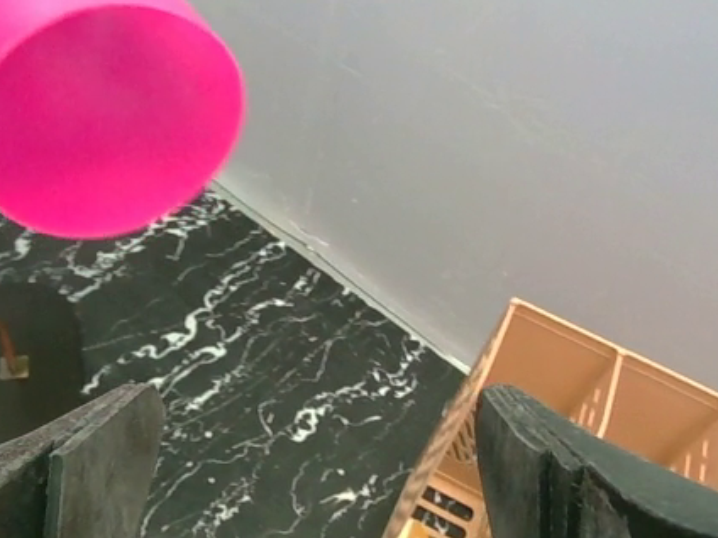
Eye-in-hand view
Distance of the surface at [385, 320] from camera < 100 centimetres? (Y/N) Y
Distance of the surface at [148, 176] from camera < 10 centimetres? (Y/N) N
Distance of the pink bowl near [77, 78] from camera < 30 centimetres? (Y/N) Y
